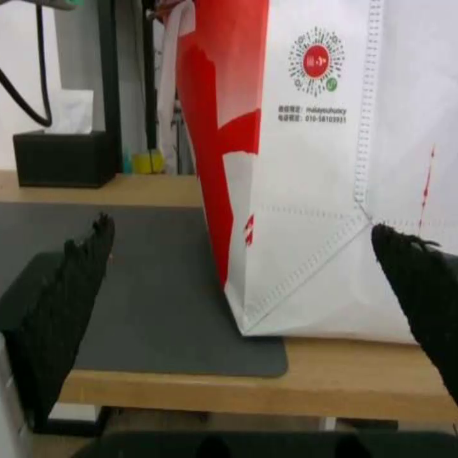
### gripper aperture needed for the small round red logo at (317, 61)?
Approx. 2.2 cm.

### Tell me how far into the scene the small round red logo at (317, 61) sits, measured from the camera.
Approx. 25.0 cm.

